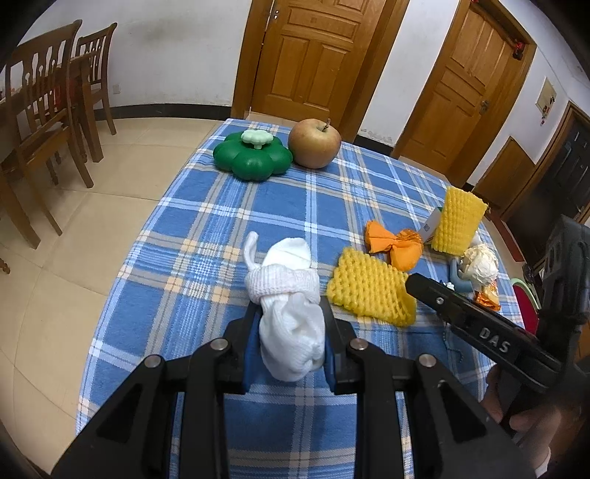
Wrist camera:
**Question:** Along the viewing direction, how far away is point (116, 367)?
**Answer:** about 0.10 m

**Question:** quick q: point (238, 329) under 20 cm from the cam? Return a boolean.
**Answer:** true

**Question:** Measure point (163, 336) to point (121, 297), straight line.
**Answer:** about 0.05 m

